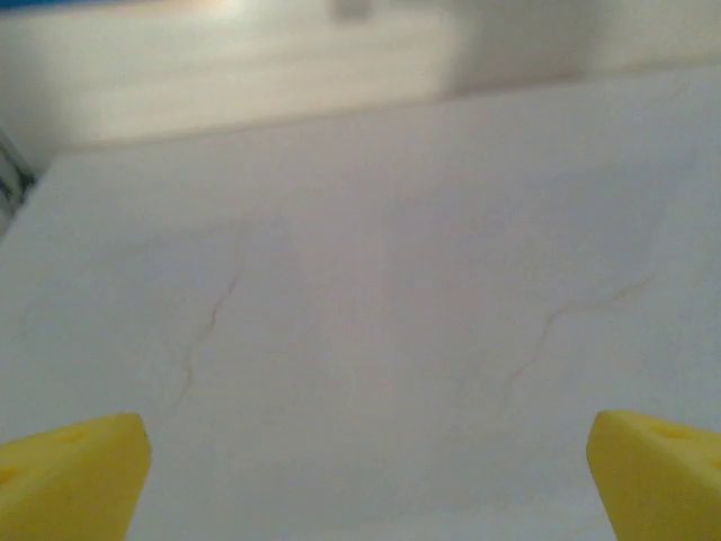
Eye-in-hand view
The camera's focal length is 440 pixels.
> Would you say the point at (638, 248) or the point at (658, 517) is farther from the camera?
the point at (638, 248)
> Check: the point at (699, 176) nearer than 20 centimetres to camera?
no
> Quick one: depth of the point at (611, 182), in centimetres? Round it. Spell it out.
thirty-five centimetres
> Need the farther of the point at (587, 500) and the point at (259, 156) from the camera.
the point at (259, 156)
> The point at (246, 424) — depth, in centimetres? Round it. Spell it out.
twenty-four centimetres
